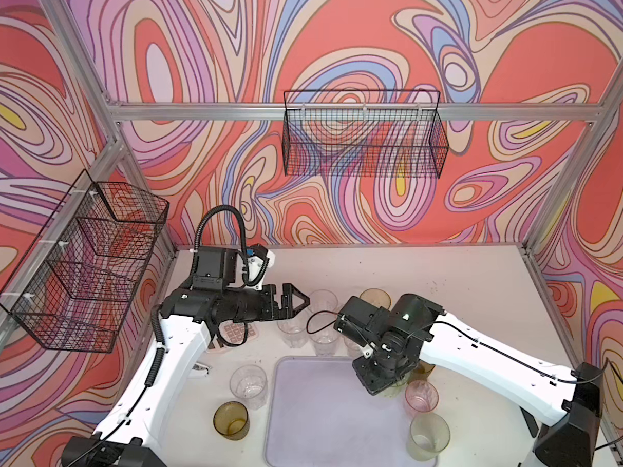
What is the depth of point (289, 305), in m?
0.690
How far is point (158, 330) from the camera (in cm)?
50.1
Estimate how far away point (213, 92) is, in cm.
89.8
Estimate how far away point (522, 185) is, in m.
1.104
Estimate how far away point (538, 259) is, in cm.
123.9
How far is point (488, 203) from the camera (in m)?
1.150
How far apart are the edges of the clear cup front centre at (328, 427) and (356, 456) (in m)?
0.086
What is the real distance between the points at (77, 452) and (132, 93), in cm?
82.1
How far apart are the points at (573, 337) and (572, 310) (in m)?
0.081
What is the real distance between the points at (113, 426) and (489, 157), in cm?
105.0
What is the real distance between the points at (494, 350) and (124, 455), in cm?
44.4
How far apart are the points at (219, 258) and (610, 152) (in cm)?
96.7
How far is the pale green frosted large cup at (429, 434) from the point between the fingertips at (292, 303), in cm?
42.2
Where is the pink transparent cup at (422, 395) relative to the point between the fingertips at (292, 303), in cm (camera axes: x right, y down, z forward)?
29.6, 22.4, 10.6
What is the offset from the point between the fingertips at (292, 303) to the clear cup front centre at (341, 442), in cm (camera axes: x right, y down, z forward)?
10.4, 31.3, 5.6
